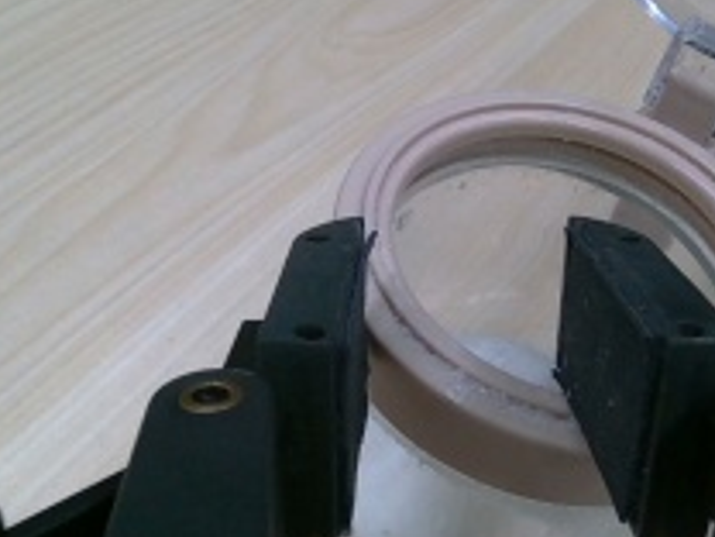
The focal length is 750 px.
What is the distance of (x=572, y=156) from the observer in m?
0.141

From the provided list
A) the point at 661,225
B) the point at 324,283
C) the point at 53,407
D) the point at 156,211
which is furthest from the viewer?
the point at 156,211

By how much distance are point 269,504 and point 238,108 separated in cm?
24.0

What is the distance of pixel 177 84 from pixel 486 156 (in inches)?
7.23

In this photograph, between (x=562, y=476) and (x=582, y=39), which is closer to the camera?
(x=562, y=476)

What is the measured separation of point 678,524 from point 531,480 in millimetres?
22

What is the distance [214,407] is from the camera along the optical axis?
0.074 meters

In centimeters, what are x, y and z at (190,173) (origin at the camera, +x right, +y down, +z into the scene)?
(-5.6, -3.2, 26.0)

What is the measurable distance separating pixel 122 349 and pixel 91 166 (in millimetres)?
77

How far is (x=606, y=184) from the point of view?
14.1cm

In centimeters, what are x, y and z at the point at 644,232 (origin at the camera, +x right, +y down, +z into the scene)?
(5.5, -0.7, 13.9)

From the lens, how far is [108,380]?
207 mm

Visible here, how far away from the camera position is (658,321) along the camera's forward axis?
0.079 meters

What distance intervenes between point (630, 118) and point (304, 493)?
0.307 feet

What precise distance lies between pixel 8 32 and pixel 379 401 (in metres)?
0.269

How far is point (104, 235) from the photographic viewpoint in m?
0.240

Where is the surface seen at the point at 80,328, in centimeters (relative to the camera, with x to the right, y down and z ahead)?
(-7.8, 1.7, 21.7)

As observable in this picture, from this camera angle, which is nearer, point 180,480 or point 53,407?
point 180,480

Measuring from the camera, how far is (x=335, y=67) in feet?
1.004

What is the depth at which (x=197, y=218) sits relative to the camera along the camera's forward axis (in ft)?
0.811

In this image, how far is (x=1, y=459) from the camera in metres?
0.191

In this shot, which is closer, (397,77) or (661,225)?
(661,225)

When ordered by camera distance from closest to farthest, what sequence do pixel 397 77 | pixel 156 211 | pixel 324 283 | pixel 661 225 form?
pixel 324 283 < pixel 661 225 < pixel 156 211 < pixel 397 77
